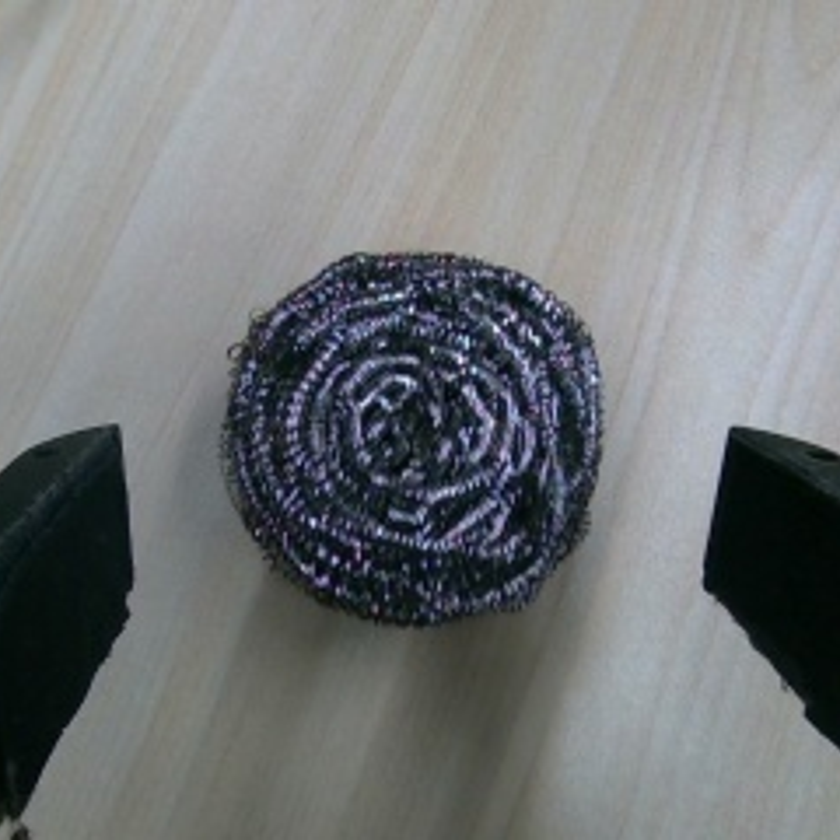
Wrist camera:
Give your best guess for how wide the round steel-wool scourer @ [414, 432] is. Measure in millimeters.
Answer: About 54 millimeters
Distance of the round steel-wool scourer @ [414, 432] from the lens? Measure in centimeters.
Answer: About 10.4 centimeters
